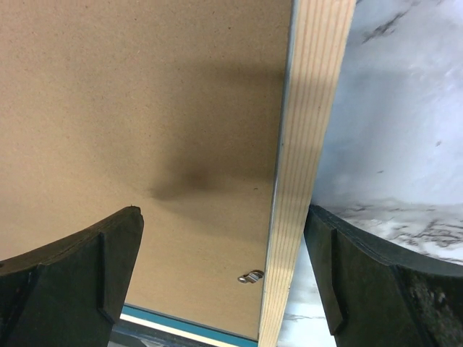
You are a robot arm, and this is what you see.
**from the fingertips, is the blue strip under 0.28 m away
Options: No | Yes**
Yes

**from the fingertips, is the brown backing board @ (x=142, y=104) under 0.1 m away
Options: No | Yes**
Yes

**from the fingertips, is the metal clip under 0.1 m away
Options: No | Yes**
Yes

